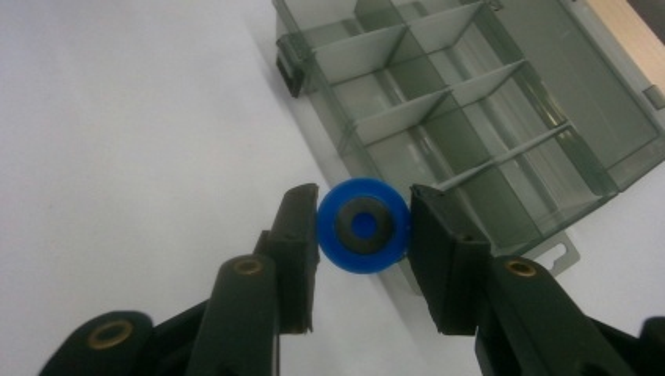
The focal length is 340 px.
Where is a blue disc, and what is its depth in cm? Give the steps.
Pixel: (363, 199)
Endpoints: (363, 179), (363, 273)
Size in pixels = 273 - 179 = 94 px
Physical size ≈ 2.5 cm
Distance from the camera = focal length × physical size / size in pixels = 340 × 2.5 / 94 = 9.0 cm
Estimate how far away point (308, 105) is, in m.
0.218
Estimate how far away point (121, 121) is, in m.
0.192
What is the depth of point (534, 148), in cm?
23.6
